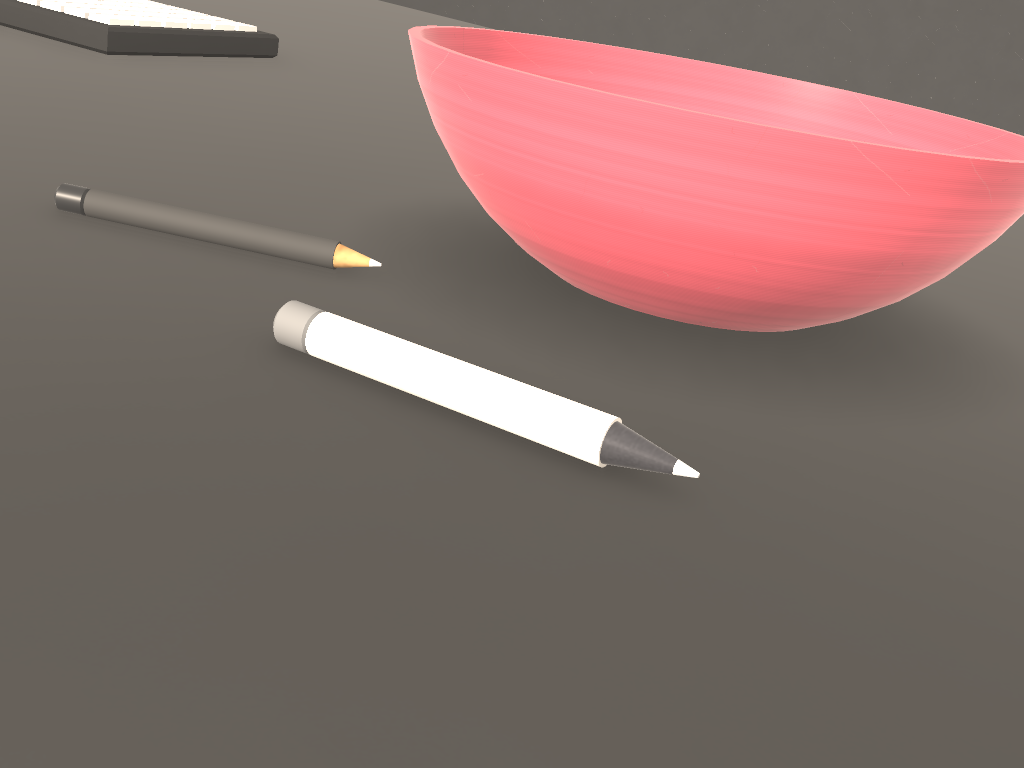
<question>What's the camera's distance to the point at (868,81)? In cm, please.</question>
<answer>270.7cm</answer>
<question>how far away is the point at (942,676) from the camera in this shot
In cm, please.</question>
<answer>15.8cm</answer>
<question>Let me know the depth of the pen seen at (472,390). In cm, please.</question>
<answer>21.0cm</answer>
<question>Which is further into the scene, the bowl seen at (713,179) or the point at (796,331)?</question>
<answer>the point at (796,331)</answer>
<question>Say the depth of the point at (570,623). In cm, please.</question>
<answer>15.4cm</answer>
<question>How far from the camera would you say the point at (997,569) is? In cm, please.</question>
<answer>19.3cm</answer>
